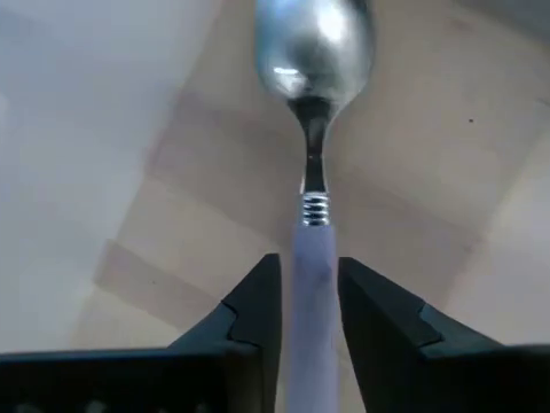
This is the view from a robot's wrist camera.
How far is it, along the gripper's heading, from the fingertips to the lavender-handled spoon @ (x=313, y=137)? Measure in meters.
Still 0.015 meters.
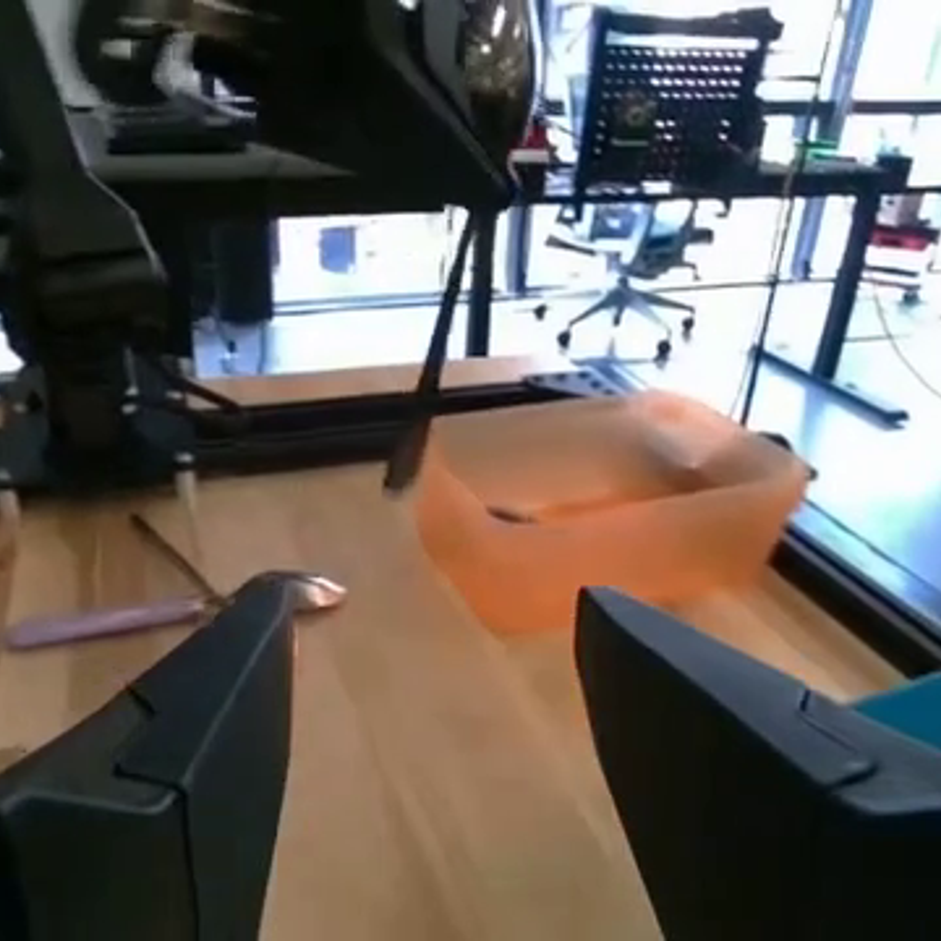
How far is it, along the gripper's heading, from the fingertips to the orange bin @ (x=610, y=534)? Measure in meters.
Still 0.281 meters.
